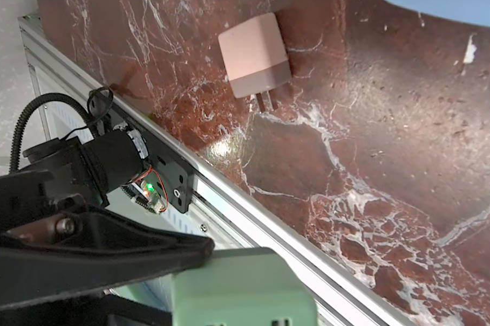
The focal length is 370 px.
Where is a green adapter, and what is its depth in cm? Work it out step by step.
Position in the image: (244, 313)
Edge pixels: (172, 324), (317, 315)
Apparent span = sqrt((317 - 172)**2 + (324 - 315)**2) = 145 px
Real span ~ 3.9 cm
Depth = focal length * real span / apparent span = 370 * 3.9 / 145 = 10.0 cm
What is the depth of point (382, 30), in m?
0.209
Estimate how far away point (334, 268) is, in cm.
31.4
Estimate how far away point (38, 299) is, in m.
0.120
